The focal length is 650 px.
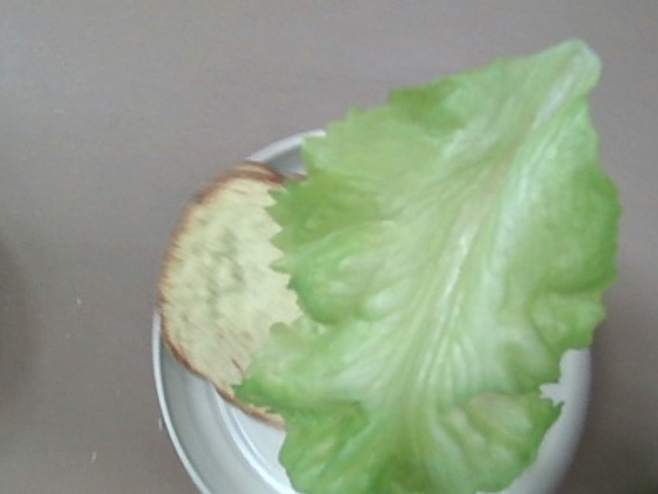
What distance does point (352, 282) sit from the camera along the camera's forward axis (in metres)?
0.135

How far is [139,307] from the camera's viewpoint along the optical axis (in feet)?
1.164

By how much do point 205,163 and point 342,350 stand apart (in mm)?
229

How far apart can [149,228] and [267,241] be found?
94 millimetres

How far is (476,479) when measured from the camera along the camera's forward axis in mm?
134

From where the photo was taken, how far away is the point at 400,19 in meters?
0.313

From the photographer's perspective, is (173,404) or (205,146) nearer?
(173,404)

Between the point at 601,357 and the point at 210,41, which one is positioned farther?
the point at 210,41

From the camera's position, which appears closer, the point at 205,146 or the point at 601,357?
the point at 601,357

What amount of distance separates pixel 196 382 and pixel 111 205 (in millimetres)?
114

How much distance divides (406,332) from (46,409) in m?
0.306

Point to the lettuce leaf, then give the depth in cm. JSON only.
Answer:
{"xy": [434, 303], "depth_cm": 13.0}

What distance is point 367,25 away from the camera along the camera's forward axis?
1.048ft

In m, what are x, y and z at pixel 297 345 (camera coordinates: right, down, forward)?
(-0.007, 0.022, 0.143)

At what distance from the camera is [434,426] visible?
5.25 inches

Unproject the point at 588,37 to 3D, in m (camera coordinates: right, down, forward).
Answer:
(0.113, -0.091, 0.280)

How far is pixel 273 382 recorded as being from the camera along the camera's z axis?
0.143 metres

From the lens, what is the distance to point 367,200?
0.135 m
